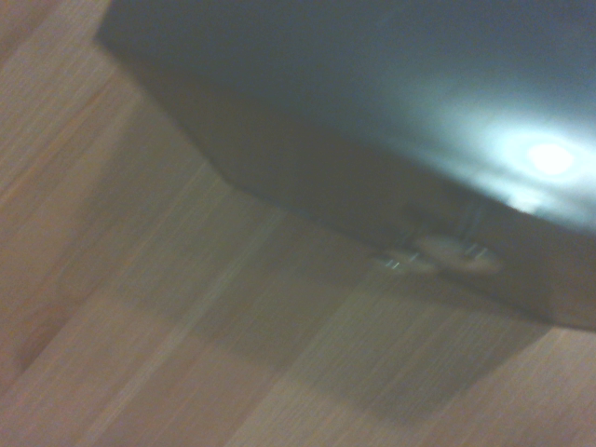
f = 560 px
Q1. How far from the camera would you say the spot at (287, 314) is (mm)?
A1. The camera is 246 mm from the spot at (287, 314).

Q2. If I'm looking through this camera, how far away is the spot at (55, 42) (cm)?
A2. It's about 26.1 cm away.

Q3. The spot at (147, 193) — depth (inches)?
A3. Its depth is about 10.0 in.

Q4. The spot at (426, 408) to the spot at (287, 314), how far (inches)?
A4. ~2.8 in

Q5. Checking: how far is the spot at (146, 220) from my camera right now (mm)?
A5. It's 252 mm away.

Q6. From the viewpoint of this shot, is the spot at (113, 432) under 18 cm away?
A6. No.

